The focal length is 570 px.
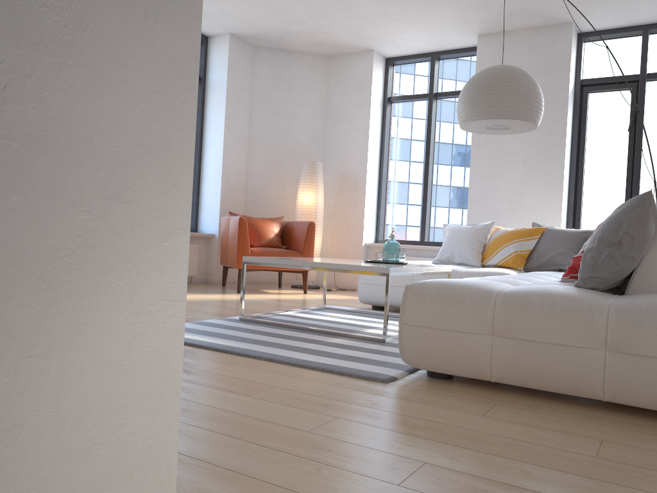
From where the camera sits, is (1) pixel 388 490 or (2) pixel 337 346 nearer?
(1) pixel 388 490

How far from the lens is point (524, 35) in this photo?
242 inches

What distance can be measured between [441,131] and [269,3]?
8.48 ft

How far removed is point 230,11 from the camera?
614 cm

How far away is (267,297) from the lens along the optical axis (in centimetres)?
559

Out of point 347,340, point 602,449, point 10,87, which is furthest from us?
point 347,340

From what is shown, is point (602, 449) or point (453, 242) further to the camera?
point (453, 242)

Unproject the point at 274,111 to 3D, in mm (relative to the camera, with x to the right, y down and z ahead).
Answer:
(-691, -1721, 7251)

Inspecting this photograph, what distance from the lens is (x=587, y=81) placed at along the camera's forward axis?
6179mm

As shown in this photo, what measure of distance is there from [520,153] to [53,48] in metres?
6.06

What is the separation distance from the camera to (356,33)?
655 centimetres

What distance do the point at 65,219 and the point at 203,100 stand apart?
6.65 metres

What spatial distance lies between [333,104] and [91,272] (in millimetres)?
6950

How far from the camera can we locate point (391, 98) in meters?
7.38

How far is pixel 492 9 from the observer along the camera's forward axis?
5717mm

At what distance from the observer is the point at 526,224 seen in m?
6.09

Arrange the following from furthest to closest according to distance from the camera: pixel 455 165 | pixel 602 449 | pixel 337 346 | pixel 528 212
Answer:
pixel 455 165
pixel 528 212
pixel 337 346
pixel 602 449

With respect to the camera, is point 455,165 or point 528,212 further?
point 455,165

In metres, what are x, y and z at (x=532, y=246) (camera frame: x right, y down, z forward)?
(1.77, 0.00, 4.93)

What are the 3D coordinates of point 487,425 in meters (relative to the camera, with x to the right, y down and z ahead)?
(0.52, 0.59, 1.87)

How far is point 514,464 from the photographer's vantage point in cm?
153

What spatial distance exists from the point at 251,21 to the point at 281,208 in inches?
88.4

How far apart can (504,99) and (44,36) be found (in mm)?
3582
